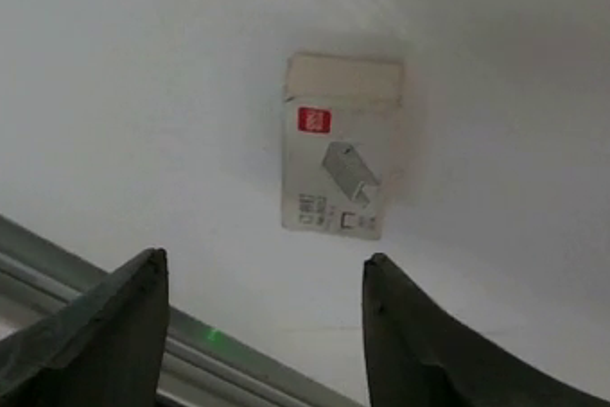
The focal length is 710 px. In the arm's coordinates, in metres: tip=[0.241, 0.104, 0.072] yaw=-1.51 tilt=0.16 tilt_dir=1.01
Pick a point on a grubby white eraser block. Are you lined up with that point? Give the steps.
Grubby white eraser block: pixel (343, 101)
Spot straight below the gripper: (291, 126)
Error right in the image ≈ 0.013 m
Error up in the image ≈ 0.009 m
Image right, in the arm's axes = (cos(yaw), sin(yaw)) = (cos(-1.51), sin(-1.51)) = (0.061, -0.998)
Image up, in the arm's axes = (-sin(yaw), cos(yaw)) = (0.998, 0.061)
Move = error right * image right + error up * image up = 0.013 * (0.061, -0.998) + 0.009 * (0.998, 0.061) = (0.010, -0.012) m
New position = tip + move = (0.241, 0.104) + (0.010, -0.012) = (0.251, 0.092) m
Distance to move = sqrt(0.010^2 + (-0.012)^2) = 0.016 m
Lined up (within 0.02 m)? 0.016 < 0.02, so yes
